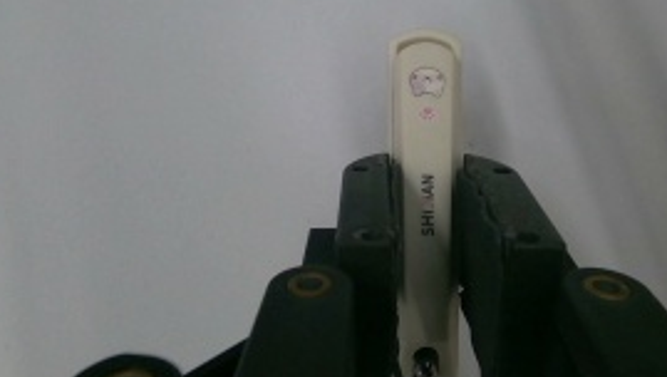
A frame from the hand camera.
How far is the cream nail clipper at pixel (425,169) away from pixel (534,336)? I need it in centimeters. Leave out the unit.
3.0

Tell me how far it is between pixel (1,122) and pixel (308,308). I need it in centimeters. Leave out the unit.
12.5

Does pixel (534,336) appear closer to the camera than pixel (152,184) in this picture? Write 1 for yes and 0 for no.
1

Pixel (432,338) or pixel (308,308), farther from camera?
pixel (432,338)

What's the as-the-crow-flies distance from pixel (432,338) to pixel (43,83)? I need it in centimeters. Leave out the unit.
12.5

